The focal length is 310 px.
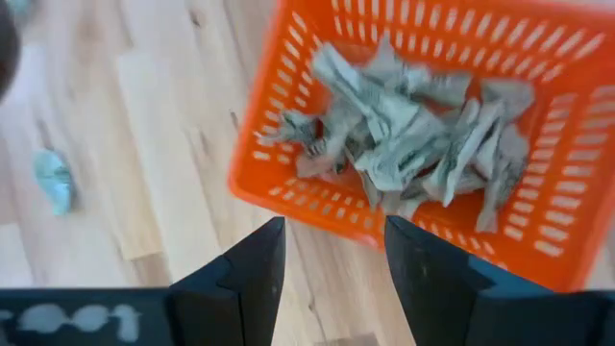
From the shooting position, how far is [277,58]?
0.484ft

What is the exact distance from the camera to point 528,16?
4.88 inches

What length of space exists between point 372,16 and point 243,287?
5.74 inches

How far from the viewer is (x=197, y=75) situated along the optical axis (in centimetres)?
21.5

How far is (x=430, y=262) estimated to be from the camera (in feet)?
0.243

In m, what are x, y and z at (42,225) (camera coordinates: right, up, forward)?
(-0.218, -0.040, 0.251)

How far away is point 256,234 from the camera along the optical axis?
8.9 centimetres

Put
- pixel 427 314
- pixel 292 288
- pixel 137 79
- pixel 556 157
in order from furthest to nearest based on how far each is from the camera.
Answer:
pixel 137 79 → pixel 292 288 → pixel 556 157 → pixel 427 314

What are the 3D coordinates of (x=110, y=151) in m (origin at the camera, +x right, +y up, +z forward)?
(-0.151, 0.019, 0.234)

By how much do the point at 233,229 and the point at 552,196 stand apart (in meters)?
0.180

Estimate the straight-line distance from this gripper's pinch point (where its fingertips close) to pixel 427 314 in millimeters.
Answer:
41

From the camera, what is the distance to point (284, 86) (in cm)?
16.0

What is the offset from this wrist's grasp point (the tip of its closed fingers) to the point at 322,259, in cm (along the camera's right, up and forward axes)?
(-0.2, -3.4, 9.0)

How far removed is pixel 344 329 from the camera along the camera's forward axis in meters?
0.197

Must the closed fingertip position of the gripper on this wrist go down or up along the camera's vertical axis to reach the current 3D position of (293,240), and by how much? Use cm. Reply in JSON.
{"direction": "down", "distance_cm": 2.3}

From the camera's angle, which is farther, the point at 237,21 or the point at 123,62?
the point at 123,62

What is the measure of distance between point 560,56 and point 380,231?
11.3 centimetres

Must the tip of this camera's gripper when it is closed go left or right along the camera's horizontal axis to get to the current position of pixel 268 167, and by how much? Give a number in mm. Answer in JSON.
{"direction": "left", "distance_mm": 32}

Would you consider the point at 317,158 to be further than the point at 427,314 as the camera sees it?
Yes

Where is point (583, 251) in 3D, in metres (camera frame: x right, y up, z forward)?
(0.105, -0.029, 0.118)

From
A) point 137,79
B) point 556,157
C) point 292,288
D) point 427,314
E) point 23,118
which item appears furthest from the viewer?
point 23,118

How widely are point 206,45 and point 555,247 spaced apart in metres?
0.228

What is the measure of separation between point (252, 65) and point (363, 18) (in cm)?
8.1

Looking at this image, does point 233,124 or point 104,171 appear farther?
point 104,171

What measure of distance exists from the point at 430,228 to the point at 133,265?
21.2 centimetres

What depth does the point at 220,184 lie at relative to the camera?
214mm

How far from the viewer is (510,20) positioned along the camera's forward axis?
12.9 centimetres
